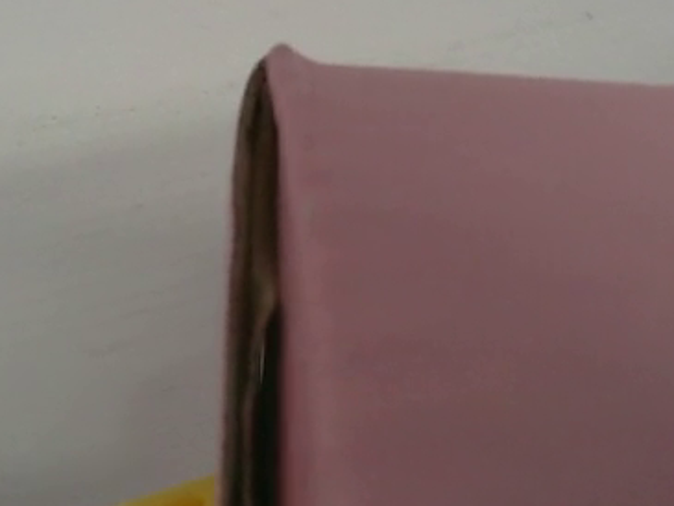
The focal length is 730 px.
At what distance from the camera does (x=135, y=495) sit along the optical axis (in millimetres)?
129

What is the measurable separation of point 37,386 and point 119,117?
74 mm

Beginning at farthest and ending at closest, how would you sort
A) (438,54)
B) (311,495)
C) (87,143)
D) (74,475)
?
1. (438,54)
2. (87,143)
3. (74,475)
4. (311,495)

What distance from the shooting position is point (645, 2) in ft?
0.734

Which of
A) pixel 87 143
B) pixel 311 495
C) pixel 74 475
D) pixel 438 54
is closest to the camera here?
pixel 311 495

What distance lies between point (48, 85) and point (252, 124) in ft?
0.182

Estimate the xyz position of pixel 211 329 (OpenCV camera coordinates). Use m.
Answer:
(-0.026, 0.016, 0.149)

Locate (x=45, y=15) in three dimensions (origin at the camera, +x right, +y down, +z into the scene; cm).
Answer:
(-8.4, -6.8, 20.0)

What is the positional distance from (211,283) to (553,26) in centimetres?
12.9

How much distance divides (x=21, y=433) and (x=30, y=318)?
0.082 feet

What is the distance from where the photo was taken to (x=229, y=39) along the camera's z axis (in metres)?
0.200

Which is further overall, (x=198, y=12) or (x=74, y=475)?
(x=198, y=12)

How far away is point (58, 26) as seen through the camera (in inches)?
7.79

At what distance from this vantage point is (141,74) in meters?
0.189

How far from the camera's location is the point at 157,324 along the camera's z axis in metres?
0.148

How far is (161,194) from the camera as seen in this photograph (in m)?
0.167

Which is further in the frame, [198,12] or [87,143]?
[198,12]

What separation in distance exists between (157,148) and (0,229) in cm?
4.2

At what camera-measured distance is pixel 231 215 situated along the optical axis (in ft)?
0.531

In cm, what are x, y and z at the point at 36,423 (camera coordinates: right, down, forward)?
(-5.8, 3.3, 13.4)

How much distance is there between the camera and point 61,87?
0.605 feet
